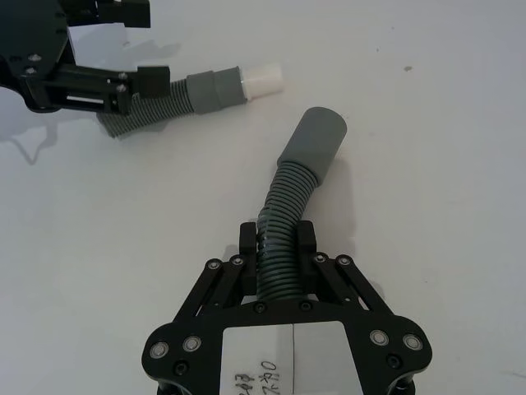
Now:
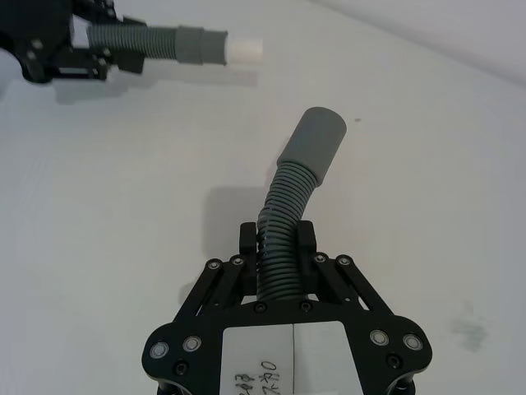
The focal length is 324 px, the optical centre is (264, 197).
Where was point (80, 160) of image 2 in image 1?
[94, 173]
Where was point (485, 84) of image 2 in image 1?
out of view
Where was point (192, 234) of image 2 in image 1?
[216, 237]
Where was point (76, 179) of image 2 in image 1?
[92, 194]
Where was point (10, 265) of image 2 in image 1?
[40, 292]
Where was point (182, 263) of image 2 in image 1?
hidden
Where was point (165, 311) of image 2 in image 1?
hidden
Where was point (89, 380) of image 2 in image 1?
out of view
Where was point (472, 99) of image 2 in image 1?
out of view
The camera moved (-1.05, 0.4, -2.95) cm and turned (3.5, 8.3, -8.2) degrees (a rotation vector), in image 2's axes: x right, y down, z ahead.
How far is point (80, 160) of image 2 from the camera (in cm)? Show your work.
Same point in image 1: (94, 173)
Lens distortion: small
With the camera's turn undone = (94, 173) rotated by (-3.5, -8.3, 8.2) degrees = (34, 162)
Shift in x = 34 − 80 = -46 px
Pixels from centre = 34 − 264 = -230 px
Depth = (focal length × move right − pixels from centre × move ahead) ÷ shift = (324 × (-1.05) − (-230) × (-2.95)) ÷ (-46) = (-340.2 − 678.5) ÷ (-46) = -1018.7 ÷ (-46) = 22.1 cm
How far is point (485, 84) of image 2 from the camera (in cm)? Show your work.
Same point in image 1: out of view, so can't triangulate
Depth by eye ≈ 26.9 cm
